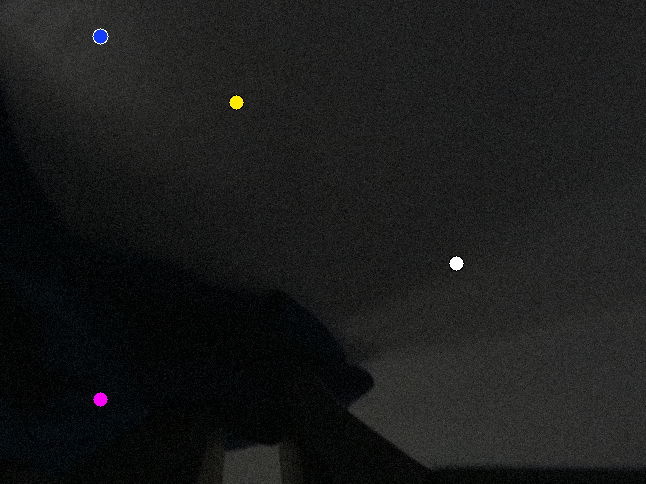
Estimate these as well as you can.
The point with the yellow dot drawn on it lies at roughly 99 millimeters from the camera.
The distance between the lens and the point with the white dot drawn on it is 133 millimeters.
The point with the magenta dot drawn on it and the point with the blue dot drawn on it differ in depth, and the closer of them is the point with the blue dot drawn on it.
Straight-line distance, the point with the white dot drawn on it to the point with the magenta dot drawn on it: 79 millimeters.
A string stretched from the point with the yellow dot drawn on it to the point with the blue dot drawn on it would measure 22 millimeters.
